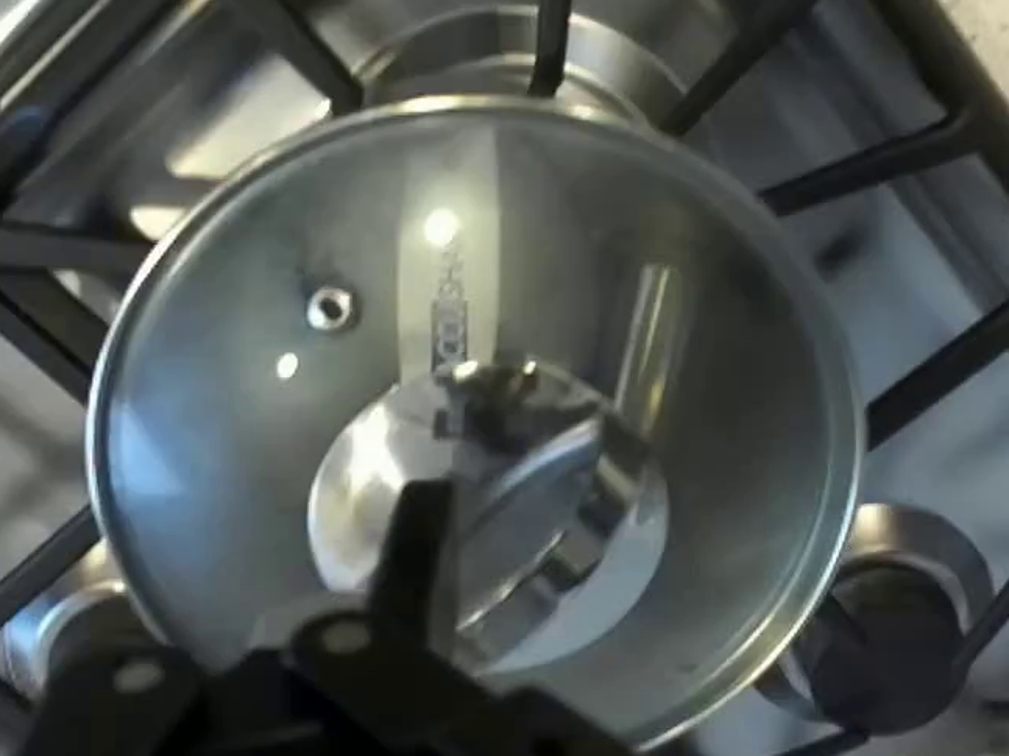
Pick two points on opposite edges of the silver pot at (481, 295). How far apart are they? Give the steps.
Actual size: about 16.4 cm
Edges: (110, 335), (857, 472)
Apparent size = sqrt((857 - 110)^2 + (472 - 335)^2) = 759 px
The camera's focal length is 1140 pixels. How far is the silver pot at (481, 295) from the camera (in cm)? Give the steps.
Distance from the camera = focal length * actual size / apparent size = 1140 * 16.4 / 759 = 24.6 cm
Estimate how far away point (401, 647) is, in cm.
11.6
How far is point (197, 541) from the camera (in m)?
0.251
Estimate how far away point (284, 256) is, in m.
0.232
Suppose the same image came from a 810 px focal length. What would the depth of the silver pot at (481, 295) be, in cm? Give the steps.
Distance from the camera = focal length * actual size / apparent size = 810 * 16.4 / 759 = 17.5 cm
